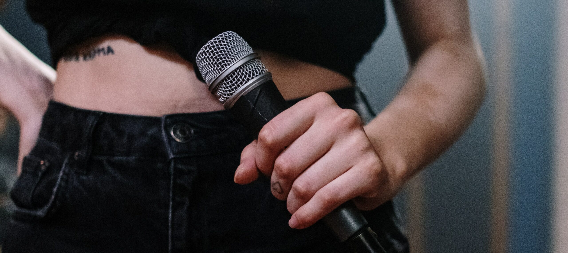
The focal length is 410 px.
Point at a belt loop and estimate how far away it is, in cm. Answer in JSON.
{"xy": [85, 143], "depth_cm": 35.3}
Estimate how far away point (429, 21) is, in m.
0.439
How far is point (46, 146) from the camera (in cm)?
38.7
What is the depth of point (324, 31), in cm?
39.1
